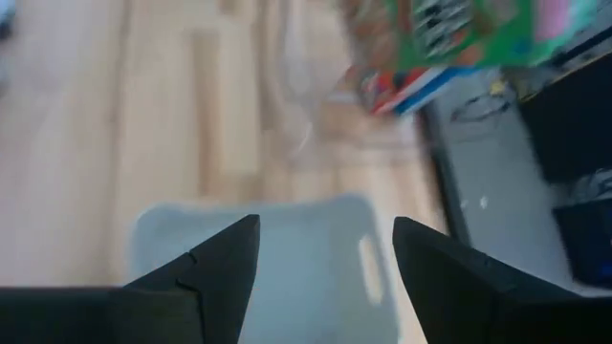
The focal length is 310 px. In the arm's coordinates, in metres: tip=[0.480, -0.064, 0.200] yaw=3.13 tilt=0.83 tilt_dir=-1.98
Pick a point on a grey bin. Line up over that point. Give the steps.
Grey bin: at (286, 258)
Where the gripper would land: (228, 271)
Error right in the picture ≈ 0.057 m
Error up in the picture ≈ 0.016 m
Picture right, in the arm's axes = (cos(yaw), sin(yaw)) = (cos(3.13), sin(3.13)) = (-1.000, 0.012)
Picture up, in the arm's axes = (-sin(yaw), cos(yaw)) = (-0.012, -1.000)
Move = error right × picture right + error up × picture up = 0.057 × (-1.000, 0.012) + 0.016 × (-0.012, -1.000) = (-0.057, -0.015) m
New position = tip + move = (0.480, -0.064) + (-0.057, -0.015) = (0.423, -0.079) m
Distance to move = √((-0.057)² + (-0.015)²) = 0.059 m
Lined up before moving (within 0.02 m)? 0.059 ≥ 0.02, so no
